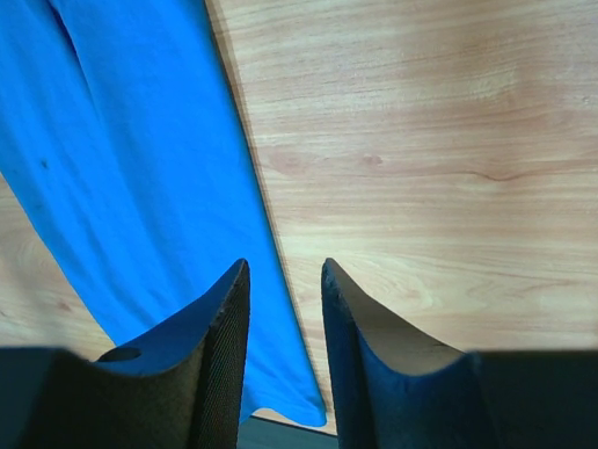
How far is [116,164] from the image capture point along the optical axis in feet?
0.950

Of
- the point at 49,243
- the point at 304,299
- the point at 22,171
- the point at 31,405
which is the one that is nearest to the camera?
the point at 31,405

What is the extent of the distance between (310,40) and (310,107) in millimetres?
33

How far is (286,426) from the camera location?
414 mm

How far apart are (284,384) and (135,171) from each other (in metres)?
0.202

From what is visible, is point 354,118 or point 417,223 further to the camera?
point 417,223

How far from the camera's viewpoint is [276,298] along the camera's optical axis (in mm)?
312

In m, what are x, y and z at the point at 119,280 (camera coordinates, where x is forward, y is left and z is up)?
(0.371, 0.149, -0.046)

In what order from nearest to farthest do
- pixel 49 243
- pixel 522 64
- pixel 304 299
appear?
pixel 522 64
pixel 304 299
pixel 49 243

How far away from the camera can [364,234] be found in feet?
0.846

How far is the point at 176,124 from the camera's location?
255 millimetres

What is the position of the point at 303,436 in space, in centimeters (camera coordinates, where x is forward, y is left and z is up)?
(41.3, -0.4, -19.3)

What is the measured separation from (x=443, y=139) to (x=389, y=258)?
7.9cm

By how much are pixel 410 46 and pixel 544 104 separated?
0.060 metres

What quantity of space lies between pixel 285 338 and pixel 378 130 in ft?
0.585

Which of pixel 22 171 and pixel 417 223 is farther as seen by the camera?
pixel 22 171

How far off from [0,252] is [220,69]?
350 mm

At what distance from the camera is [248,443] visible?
0.457 metres

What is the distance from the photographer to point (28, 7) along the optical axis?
233mm

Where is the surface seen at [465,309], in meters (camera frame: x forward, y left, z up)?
(0.262, -0.096, -0.049)

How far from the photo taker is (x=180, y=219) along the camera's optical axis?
0.303 m

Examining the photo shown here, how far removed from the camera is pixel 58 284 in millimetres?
429

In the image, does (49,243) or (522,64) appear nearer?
(522,64)
